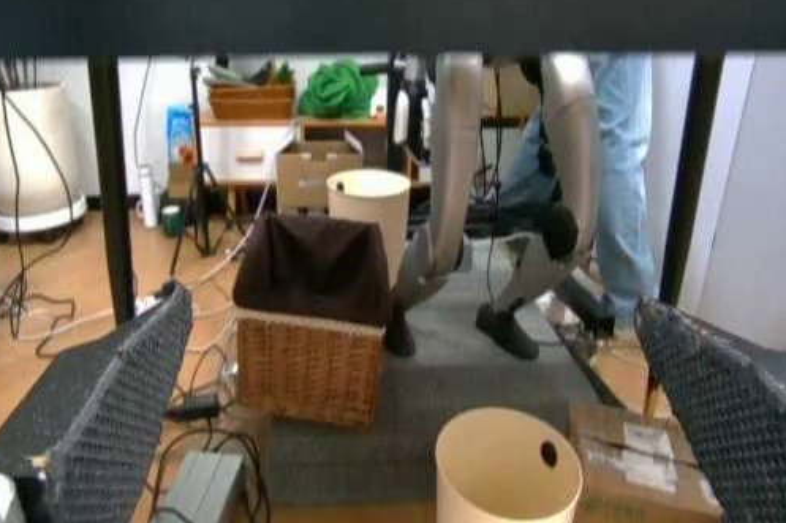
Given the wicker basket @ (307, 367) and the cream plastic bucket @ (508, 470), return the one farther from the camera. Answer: the wicker basket
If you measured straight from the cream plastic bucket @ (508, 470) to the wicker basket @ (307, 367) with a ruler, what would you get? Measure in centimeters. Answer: around 42.6 centimeters
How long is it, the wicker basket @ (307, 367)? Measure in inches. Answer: around 11.6 inches
